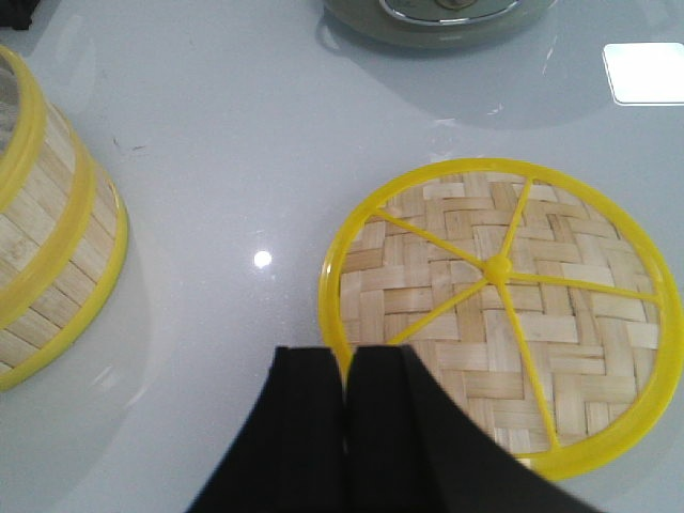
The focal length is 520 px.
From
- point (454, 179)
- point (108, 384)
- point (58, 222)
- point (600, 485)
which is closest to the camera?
point (600, 485)

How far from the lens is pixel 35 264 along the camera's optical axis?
1.031ft

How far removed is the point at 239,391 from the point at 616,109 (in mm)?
371

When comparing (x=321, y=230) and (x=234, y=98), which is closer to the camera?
(x=321, y=230)

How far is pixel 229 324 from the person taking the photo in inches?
14.37

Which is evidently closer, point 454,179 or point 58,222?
point 58,222

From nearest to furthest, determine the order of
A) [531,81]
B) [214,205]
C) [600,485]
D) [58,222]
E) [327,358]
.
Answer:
[327,358]
[600,485]
[58,222]
[214,205]
[531,81]

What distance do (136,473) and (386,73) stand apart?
0.376 m

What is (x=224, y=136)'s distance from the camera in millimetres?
460

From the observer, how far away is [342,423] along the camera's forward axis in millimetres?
93

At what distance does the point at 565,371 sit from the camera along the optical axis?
0.977 ft

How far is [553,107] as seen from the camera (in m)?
0.445

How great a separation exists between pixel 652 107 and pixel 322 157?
0.274 meters

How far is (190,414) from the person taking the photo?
334 millimetres

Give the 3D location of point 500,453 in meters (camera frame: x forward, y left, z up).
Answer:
(0.078, -0.024, -0.031)

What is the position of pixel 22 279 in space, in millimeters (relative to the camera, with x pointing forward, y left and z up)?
(309, 184, -20)

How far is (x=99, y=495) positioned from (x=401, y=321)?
206 mm

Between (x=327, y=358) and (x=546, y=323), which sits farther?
(x=546, y=323)

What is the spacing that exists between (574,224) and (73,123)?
0.431m

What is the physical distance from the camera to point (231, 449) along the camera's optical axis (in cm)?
8.3

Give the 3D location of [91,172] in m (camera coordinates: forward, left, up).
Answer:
(0.371, 0.173, 0.050)

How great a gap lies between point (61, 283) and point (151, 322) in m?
0.063

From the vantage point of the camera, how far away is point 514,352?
30.2 centimetres
